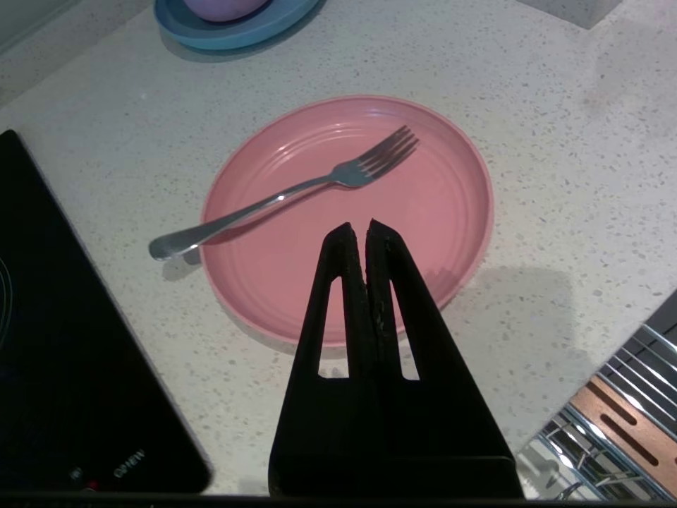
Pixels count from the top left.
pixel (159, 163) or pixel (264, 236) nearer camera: Pixel (264, 236).
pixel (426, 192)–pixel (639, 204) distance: 13.0 centimeters.
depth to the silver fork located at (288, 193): 31.3 centimeters.
